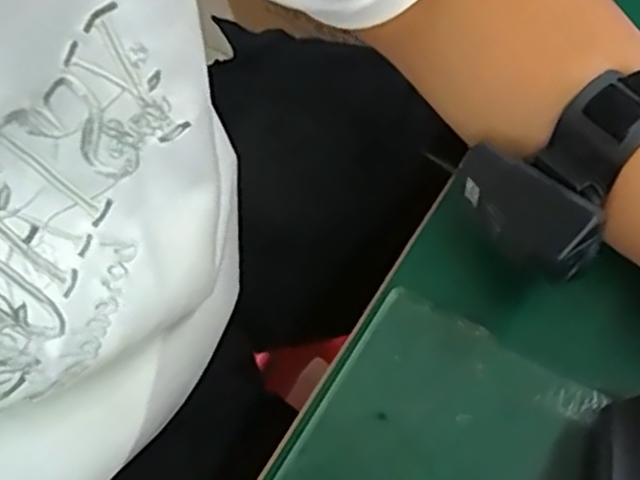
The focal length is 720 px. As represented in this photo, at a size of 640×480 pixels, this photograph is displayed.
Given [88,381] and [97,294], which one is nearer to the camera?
[97,294]

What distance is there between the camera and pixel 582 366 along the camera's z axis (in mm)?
307

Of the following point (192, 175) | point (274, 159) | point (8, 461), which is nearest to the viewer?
point (8, 461)

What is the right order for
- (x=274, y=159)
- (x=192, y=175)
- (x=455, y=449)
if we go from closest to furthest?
(x=455, y=449) → (x=192, y=175) → (x=274, y=159)

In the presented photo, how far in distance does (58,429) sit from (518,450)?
21.8 cm

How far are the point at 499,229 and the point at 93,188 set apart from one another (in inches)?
7.00

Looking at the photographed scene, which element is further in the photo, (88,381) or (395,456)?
(88,381)

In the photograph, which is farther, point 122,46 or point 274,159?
point 274,159

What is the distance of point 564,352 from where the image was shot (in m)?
0.311

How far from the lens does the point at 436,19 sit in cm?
34.1

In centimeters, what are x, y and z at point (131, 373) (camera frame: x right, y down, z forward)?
(-9.9, 7.2, 40.5)

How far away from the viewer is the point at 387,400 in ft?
1.048

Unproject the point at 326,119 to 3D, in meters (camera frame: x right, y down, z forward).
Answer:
(0.009, -0.114, 0.714)

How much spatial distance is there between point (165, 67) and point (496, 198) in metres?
0.149

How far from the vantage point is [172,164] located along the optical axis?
0.366 metres

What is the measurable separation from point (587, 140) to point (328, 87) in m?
0.436

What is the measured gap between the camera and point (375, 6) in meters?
0.335

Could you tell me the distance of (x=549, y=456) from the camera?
0.293m

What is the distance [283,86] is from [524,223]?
459mm

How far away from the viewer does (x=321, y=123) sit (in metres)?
0.716

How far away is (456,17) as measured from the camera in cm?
33.2

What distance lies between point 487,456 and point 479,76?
0.169 meters

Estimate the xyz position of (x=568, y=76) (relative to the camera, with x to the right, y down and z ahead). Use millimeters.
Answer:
(105, -69, 298)
